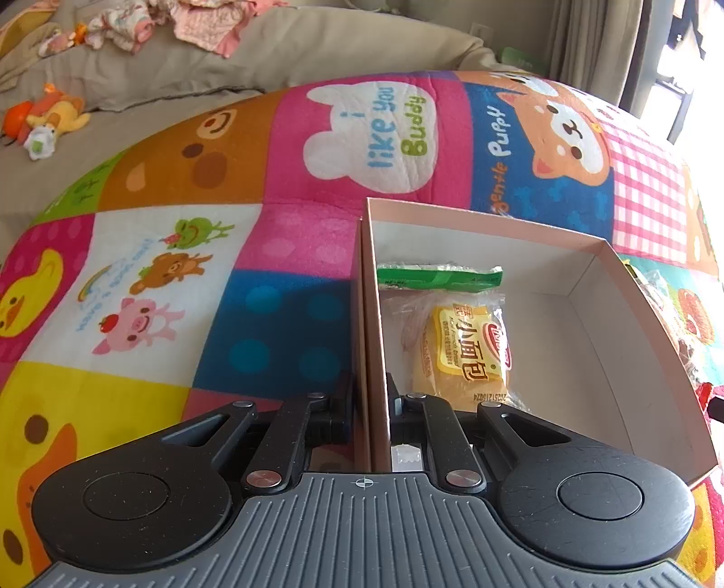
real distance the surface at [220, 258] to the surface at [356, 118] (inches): 7.3
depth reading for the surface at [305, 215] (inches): 11.5
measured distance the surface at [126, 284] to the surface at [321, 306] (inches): 6.5
